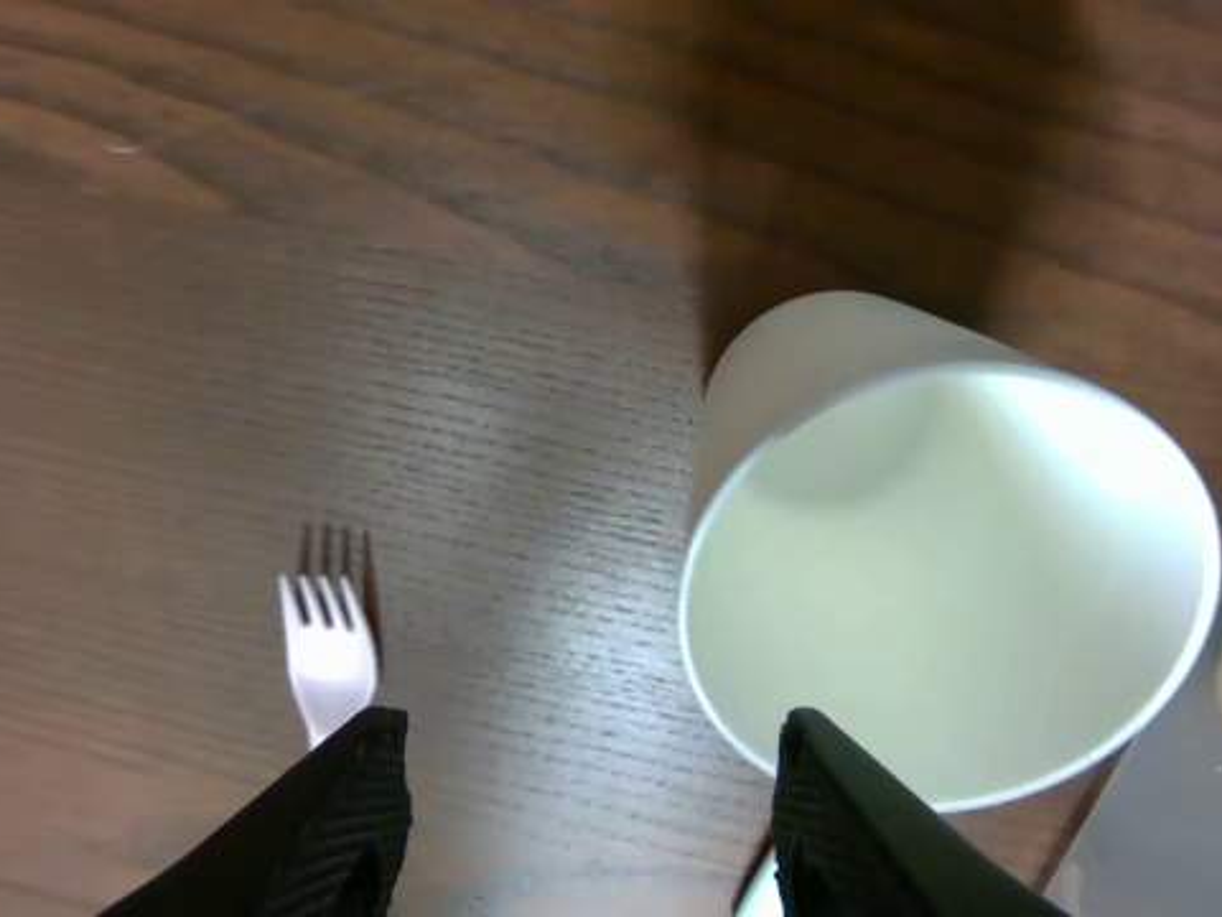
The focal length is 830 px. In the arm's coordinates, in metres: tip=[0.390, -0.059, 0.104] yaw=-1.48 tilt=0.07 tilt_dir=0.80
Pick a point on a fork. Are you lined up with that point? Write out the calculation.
Fork: pixel (329, 645)
Where the gripper would land: (594, 413)
Error right in the image ~ -0.073 m
Error up in the image ~ -0.070 m
Image right, in the arm's axes = (cos(yaw), sin(yaw)) = (cos(-1.48), sin(-1.48)) = (0.091, -0.996)
Image up, in the arm's axes = (-sin(yaw), cos(yaw)) = (0.996, 0.091)
Move = error right * image right + error up * image up = -0.073 * (0.091, -0.996) + (-0.070) * (0.996, 0.091) = (-0.076, 0.066) m
New position = tip + move = (0.390, -0.059) + (-0.076, 0.066) = (0.314, 0.007) m
Length of the move = sqrt((-0.076)**2 + 0.066**2) = 0.101 m
Lined up (within 0.02 m)? 0.101 >= 0.02, so no
